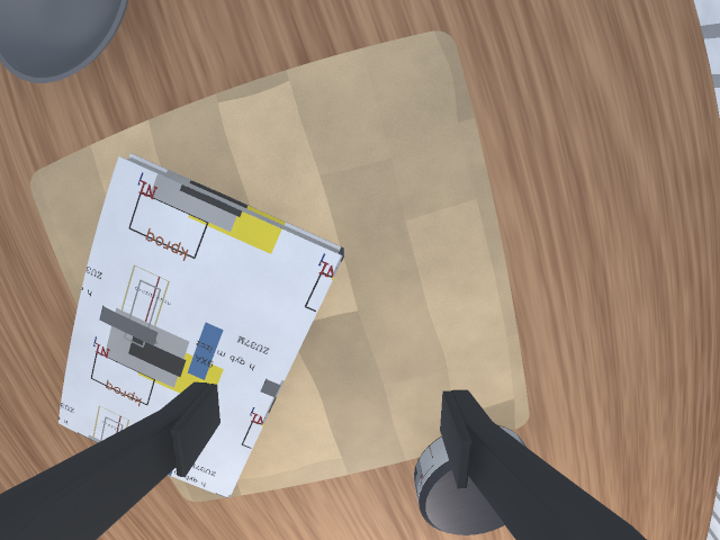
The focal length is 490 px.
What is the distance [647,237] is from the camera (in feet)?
0.927

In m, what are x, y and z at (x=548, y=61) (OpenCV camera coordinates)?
(0.106, -0.118, 0.247)

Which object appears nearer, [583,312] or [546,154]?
[546,154]

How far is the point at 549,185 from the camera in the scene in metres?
0.270

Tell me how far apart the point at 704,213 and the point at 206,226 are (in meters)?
0.320

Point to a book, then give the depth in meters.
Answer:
(190,312), 0.267 meters

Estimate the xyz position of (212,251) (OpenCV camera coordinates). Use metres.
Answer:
(-0.080, -0.010, 0.256)

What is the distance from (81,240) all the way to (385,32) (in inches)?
8.49

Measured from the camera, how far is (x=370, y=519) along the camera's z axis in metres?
0.349

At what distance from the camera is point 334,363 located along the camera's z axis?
30.0 cm

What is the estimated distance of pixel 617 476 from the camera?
0.350 metres

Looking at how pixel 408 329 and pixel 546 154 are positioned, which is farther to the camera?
pixel 408 329

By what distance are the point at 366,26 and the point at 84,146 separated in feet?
0.576

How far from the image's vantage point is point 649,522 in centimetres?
37.7

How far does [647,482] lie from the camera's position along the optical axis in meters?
0.356

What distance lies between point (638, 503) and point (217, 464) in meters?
0.367

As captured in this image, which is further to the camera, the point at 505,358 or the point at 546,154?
the point at 505,358

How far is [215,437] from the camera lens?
296 millimetres

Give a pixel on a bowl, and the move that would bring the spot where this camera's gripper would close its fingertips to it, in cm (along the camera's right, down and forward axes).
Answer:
[52, 35], offset (-17.3, -17.4, 9.9)
